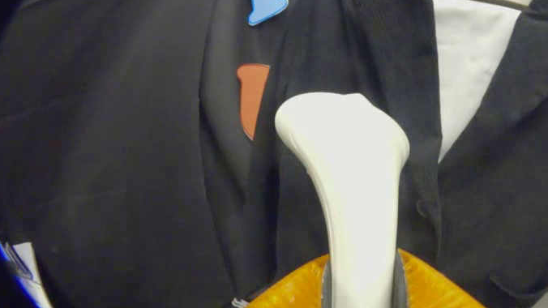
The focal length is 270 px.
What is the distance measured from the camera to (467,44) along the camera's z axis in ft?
0.55

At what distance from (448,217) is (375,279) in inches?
5.40

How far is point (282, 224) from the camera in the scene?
0.29 m

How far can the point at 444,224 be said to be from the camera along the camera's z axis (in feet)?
0.64

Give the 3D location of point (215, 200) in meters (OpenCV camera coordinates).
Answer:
(-0.272, 0.229, 1.159)

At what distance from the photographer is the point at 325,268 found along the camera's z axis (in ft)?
0.40

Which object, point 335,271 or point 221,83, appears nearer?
point 335,271

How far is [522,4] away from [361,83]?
192mm

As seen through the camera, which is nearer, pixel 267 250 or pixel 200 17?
pixel 267 250

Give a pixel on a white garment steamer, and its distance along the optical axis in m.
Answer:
[351, 180], 0.129 m

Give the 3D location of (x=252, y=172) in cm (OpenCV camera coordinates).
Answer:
(-2.8, 2.6, 33.3)

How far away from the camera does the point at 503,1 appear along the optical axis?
14.0 centimetres

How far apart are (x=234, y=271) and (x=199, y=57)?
1.14 m

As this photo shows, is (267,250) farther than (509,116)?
Yes

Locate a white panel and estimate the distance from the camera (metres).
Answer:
(469,65), 0.168 metres

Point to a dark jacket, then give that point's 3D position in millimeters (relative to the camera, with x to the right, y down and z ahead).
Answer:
(530, 155), at (211, 0, 146)

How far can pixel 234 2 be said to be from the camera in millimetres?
866

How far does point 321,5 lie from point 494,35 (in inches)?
6.94

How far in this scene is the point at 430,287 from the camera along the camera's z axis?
0.09 meters

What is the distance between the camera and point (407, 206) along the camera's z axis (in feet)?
0.69
